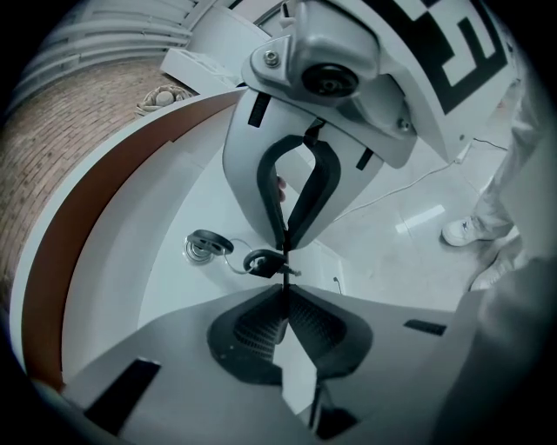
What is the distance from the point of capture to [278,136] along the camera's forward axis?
3.11 inches

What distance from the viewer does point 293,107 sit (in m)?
0.07

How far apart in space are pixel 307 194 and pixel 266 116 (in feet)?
0.24

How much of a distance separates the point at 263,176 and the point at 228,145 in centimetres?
3.4

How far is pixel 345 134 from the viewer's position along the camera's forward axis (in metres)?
0.08

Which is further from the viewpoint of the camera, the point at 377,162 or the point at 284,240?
the point at 284,240

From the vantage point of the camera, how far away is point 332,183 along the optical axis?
0.326 feet

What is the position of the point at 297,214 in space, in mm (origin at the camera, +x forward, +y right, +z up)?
(127, 16, 8)

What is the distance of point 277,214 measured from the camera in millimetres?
115

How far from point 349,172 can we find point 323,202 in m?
0.03

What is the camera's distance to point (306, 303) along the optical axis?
0.208 ft

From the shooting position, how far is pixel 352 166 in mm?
91

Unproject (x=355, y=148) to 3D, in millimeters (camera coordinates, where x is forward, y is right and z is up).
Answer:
(82, 55, 56)

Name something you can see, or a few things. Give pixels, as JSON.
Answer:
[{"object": "lock", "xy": [204, 246]}]

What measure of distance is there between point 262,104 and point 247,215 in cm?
8.5

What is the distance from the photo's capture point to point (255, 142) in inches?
3.22

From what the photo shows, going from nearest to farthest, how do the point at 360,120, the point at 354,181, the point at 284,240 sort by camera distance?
the point at 360,120 → the point at 354,181 → the point at 284,240
